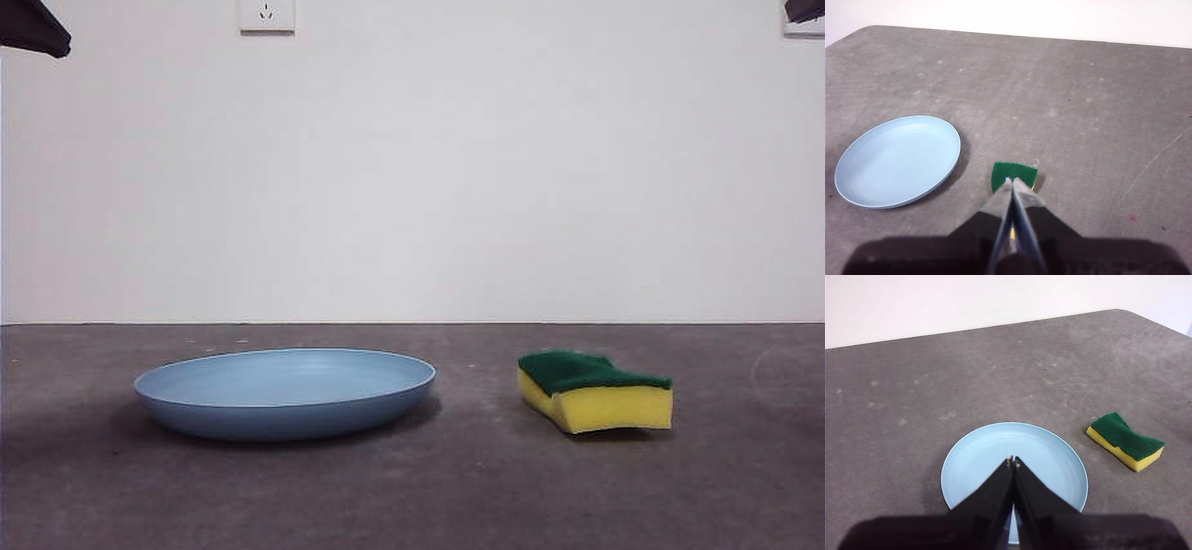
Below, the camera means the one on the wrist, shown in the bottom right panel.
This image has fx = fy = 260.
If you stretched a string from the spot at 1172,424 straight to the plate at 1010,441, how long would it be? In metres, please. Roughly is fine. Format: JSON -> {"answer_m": 0.34}
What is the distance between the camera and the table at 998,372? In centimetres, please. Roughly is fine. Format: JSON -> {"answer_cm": 62}
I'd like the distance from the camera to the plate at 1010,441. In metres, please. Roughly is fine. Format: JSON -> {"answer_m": 0.44}
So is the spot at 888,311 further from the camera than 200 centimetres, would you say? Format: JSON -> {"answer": false}
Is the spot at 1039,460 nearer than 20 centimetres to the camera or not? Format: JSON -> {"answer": false}
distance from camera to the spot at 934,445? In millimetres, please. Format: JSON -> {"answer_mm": 428}
